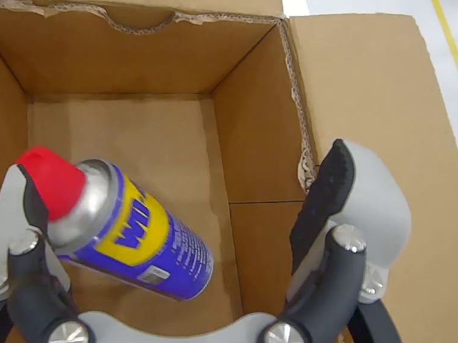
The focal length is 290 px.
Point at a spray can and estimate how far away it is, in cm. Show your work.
Position in the image: (105, 225)
Edges: (96, 269), (128, 178)
Size in the image = √((128 - 96)² + (269 - 178)²) = 96 px
True size ≈ 5.4 cm
Distance = focal length × true size / size in the image = 290 × 5.4 / 96 = 16.3 cm
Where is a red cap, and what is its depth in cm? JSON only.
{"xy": [57, 179], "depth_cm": 13.5}
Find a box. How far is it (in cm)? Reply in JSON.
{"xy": [116, 23], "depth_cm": 20.9}
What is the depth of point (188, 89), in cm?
34.1
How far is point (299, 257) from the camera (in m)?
0.090
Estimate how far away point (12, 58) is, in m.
0.230
